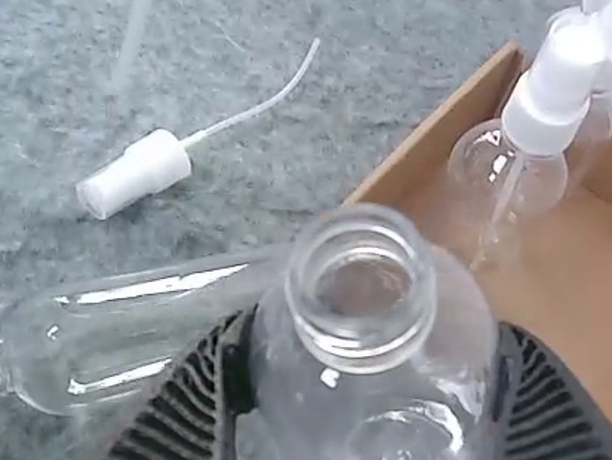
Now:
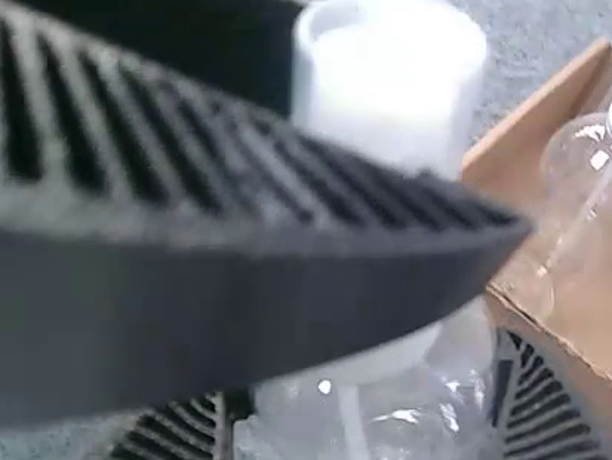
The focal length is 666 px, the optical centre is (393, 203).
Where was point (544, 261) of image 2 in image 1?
[469, 262]
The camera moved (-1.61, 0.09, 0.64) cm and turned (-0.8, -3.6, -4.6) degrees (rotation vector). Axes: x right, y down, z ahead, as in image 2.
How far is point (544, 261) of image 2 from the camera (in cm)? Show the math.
Match in image 1: (469, 262)
Lens distortion: small
Without the rotation = (469, 262) rotated by (0.8, 3.6, 4.6) degrees = (507, 261)
Parallax in x = 507 - 544 = -37 px
Pixels from centre = 507 - 393 = 114 px
Depth = (focal length * move right - pixels from centre * move ahead) / parallax = (666 * (-1.61) - 114 * 0.64) / (-37) = (-1072.26 - 72.96) / (-37) = -1145.22 / (-37) = 31.0 cm
